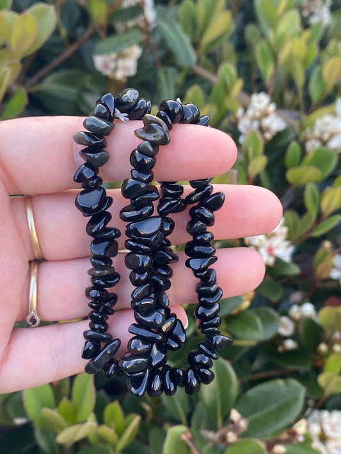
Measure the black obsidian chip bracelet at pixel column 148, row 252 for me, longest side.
78 mm
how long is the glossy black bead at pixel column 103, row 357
12 mm
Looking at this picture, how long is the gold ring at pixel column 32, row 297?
19 mm
